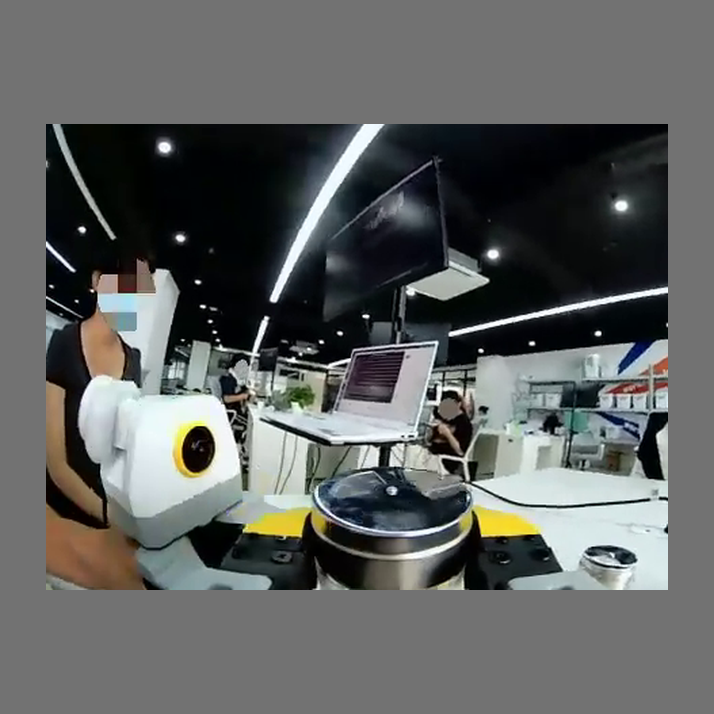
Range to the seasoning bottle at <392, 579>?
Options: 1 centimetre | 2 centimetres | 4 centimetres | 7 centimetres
7 centimetres
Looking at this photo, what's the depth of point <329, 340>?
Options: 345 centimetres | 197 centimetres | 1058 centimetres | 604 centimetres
604 centimetres
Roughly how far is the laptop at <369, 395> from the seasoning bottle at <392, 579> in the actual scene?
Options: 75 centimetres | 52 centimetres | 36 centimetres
75 centimetres
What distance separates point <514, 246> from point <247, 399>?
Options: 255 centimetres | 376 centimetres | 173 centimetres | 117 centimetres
376 centimetres
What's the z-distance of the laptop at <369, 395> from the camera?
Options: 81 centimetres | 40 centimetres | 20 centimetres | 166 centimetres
81 centimetres
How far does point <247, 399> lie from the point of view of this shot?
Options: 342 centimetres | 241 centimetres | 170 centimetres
342 centimetres
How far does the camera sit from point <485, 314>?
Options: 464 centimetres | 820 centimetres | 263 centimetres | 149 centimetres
464 centimetres
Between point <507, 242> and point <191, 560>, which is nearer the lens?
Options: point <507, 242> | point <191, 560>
point <191, 560>
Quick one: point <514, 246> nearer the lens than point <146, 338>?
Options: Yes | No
Yes
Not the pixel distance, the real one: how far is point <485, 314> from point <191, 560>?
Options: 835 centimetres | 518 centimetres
518 centimetres
